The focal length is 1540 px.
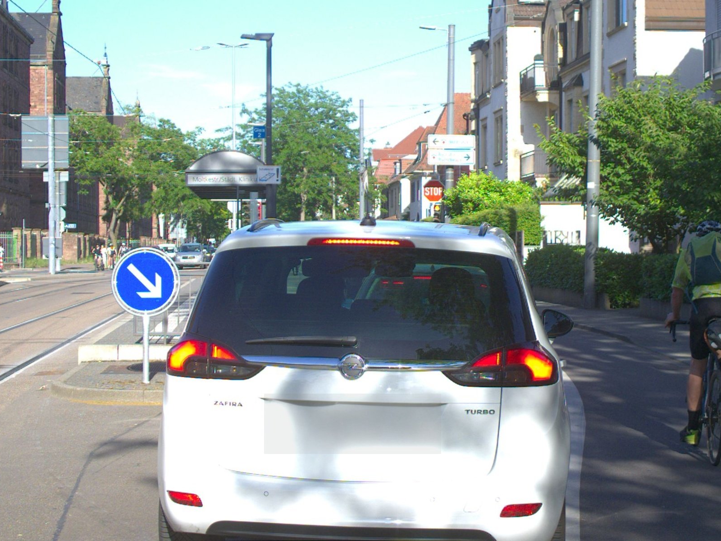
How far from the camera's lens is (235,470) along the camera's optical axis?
6.35 meters

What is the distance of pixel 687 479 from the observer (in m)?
10.8

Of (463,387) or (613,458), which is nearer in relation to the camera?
(463,387)

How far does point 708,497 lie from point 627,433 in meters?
3.18

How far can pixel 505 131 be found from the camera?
71383 mm

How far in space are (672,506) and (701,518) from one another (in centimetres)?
51

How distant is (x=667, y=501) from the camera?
963cm

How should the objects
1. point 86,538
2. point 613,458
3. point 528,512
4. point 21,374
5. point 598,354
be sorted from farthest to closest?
1. point 598,354
2. point 21,374
3. point 613,458
4. point 86,538
5. point 528,512

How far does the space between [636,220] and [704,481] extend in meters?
27.5

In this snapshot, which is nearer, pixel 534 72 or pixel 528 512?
pixel 528 512

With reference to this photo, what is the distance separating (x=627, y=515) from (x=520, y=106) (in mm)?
59118

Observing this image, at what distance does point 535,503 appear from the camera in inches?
245

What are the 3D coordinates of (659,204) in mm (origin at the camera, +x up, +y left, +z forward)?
(1446, -6623, 34360)

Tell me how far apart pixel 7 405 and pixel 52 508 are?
18.5 ft

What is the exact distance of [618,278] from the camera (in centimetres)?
3426

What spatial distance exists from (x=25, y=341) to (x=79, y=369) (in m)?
5.79

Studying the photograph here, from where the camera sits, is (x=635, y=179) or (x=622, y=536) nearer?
(x=622, y=536)

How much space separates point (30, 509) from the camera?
29.0 ft

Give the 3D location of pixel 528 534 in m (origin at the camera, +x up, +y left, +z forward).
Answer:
(-1.05, -0.67, 6.19)

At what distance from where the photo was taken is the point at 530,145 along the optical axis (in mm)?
66941

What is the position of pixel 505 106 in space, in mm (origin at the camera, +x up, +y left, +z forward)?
(7501, -6673, 71299)

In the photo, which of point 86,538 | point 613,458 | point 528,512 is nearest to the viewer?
point 528,512

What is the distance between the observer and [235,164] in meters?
31.4
